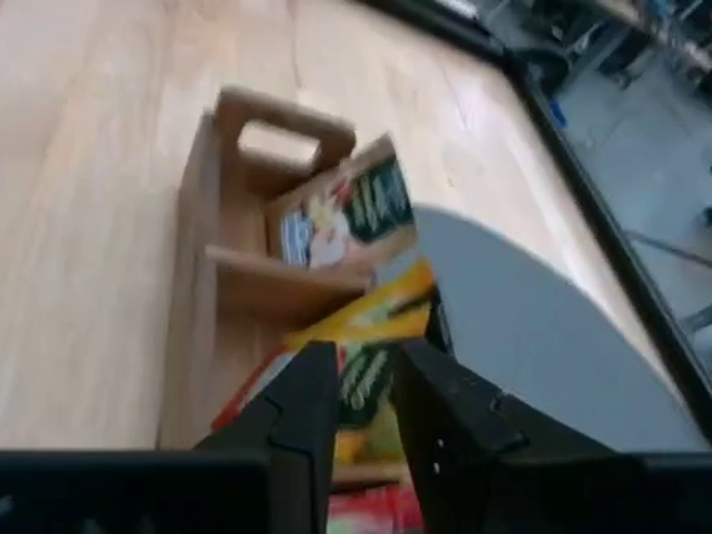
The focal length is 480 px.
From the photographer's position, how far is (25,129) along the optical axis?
224mm

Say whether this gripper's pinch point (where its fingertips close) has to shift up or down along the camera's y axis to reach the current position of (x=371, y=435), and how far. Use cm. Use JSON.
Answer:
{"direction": "down", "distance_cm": 3.5}

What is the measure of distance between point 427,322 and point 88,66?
9.72 inches

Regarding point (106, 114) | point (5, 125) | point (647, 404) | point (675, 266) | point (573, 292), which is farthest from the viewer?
point (675, 266)

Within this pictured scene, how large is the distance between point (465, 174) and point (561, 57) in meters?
0.31

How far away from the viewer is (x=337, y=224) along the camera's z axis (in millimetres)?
220

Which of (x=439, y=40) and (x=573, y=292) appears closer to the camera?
(x=573, y=292)

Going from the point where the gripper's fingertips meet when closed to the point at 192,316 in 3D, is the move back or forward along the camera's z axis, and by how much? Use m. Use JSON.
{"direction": "forward", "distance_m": 0.051}

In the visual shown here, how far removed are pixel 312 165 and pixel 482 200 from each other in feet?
0.64

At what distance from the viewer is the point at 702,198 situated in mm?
3284

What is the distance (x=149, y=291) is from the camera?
209 mm

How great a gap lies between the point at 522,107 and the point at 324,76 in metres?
0.29

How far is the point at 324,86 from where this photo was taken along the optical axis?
385 millimetres

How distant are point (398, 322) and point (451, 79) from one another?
0.42 m

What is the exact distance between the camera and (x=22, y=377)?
164 millimetres

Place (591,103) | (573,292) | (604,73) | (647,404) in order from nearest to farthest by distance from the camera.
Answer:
(647,404)
(573,292)
(591,103)
(604,73)

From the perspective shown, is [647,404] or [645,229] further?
[645,229]

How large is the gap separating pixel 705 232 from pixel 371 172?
3.40 meters

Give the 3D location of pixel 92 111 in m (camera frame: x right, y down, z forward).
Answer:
(-0.142, -0.084, 0.252)

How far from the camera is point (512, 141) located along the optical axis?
50.2cm

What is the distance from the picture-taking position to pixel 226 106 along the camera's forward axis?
212 mm

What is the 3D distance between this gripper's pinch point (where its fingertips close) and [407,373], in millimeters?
17

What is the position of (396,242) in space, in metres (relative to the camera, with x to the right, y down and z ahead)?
(0.016, -0.010, 0.201)

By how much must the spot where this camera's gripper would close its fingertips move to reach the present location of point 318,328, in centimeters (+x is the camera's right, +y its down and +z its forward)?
(-1.8, 0.5, 8.6)

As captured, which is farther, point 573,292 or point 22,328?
point 573,292

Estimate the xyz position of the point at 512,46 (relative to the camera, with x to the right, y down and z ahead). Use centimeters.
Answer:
(19.1, -27.1, 61.2)

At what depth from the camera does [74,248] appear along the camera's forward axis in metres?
0.20
